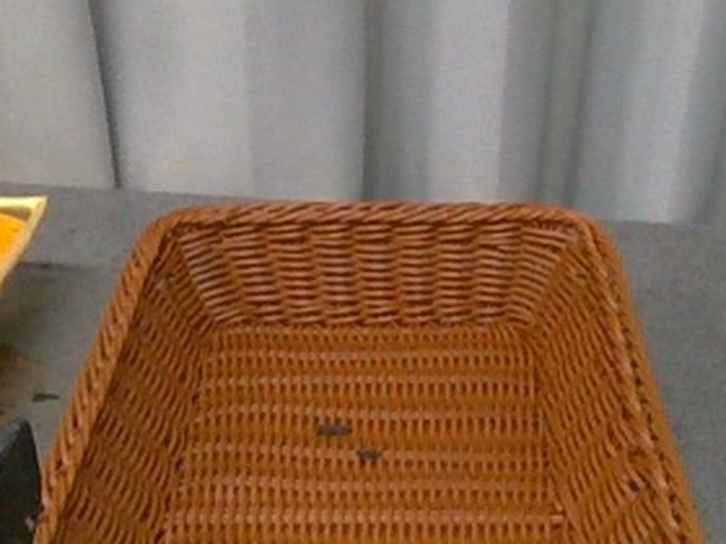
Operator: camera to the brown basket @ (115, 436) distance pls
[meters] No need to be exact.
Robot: 0.44 meters
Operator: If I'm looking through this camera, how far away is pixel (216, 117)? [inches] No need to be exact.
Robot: 27 inches
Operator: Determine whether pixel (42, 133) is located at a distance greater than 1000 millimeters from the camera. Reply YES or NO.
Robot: NO
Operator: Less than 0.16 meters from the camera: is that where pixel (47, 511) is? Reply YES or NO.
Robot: NO
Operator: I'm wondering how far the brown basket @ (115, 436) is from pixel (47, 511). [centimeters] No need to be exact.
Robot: 7 centimeters
